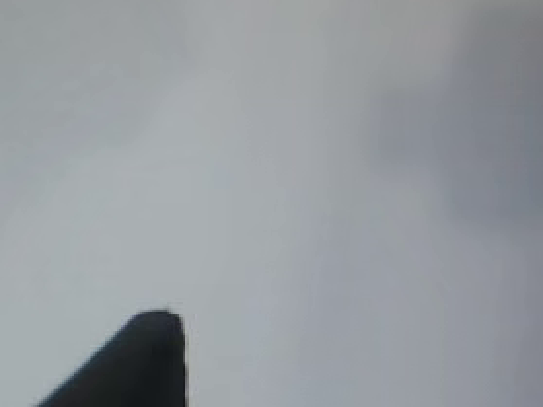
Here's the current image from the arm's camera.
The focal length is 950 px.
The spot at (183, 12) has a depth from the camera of 26.0cm.
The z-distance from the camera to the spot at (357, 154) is 25.7cm.
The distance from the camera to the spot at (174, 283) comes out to 25.7cm.
